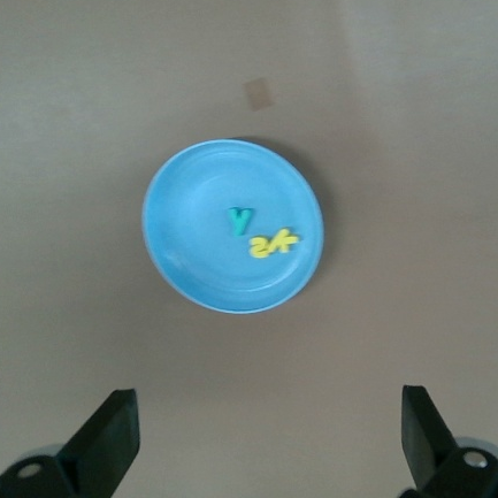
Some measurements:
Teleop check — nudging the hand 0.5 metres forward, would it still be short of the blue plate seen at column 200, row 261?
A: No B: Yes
A
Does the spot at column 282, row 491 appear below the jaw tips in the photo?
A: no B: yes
B
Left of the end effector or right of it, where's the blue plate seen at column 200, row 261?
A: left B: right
A
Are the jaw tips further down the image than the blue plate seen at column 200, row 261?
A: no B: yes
B
